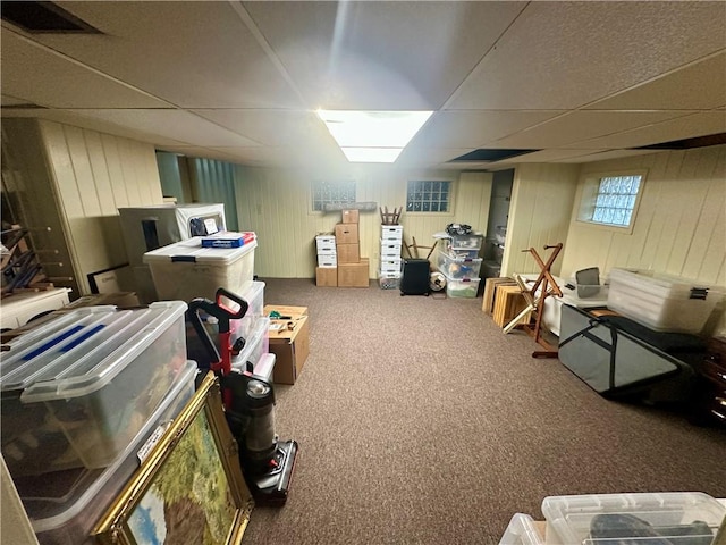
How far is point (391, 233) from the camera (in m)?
4.559
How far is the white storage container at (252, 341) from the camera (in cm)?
199.9
